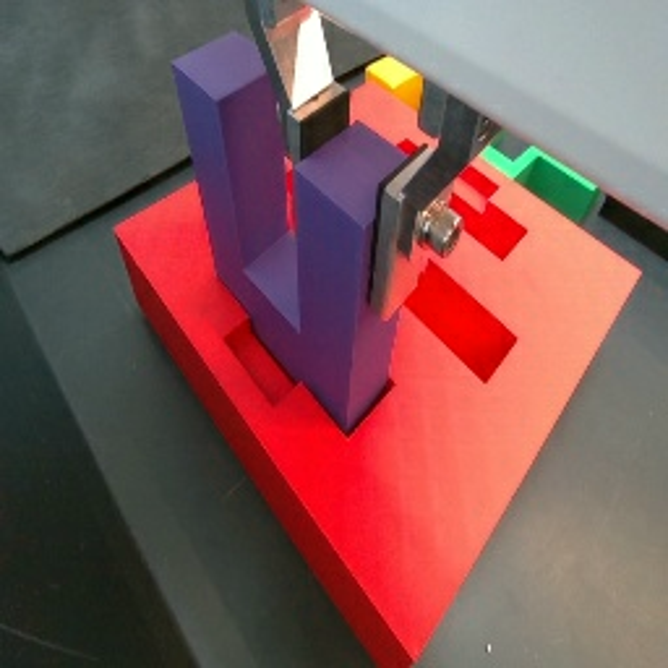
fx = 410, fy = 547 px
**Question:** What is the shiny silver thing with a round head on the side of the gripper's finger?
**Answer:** It is a metal bolt fastened to the finger.

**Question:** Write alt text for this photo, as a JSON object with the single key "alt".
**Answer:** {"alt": "A robot gripper holds a purple U-shaped block at a slot in a red board on a dark surface."}

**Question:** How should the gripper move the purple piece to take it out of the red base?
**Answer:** Lift it straight up, keeping it upright.

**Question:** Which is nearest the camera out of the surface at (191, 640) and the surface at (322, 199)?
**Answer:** Closer: the surface at (322, 199)

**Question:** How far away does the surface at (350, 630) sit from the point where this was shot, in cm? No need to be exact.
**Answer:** I'd estimate 19 cm.

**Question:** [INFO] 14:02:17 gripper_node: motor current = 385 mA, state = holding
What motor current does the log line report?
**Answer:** 385 mA

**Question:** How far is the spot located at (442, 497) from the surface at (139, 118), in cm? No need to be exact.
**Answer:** About 32 cm apart.

